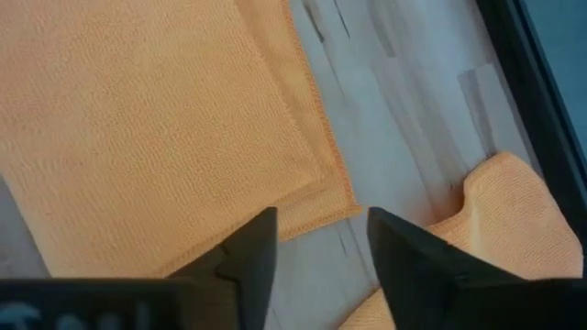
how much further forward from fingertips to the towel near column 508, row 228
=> Still 8.6 cm.
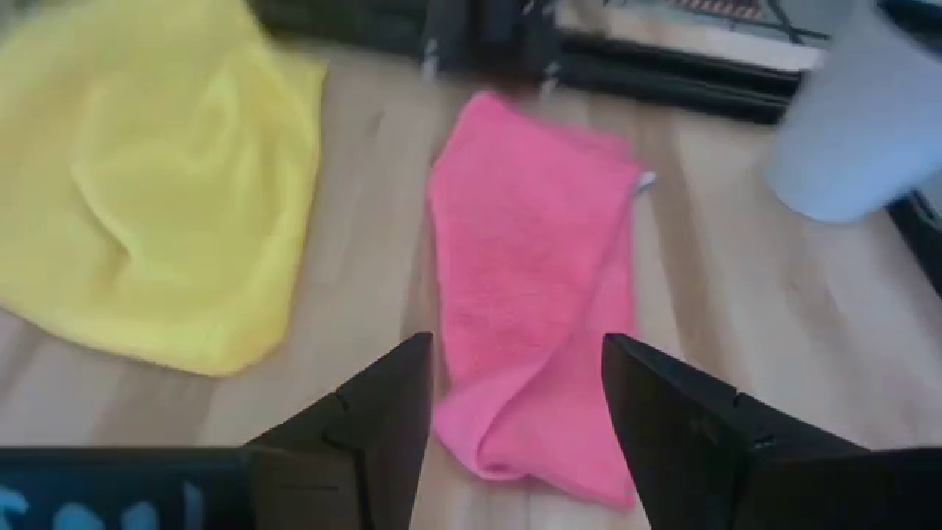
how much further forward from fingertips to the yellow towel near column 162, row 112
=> Still 24.4 cm.
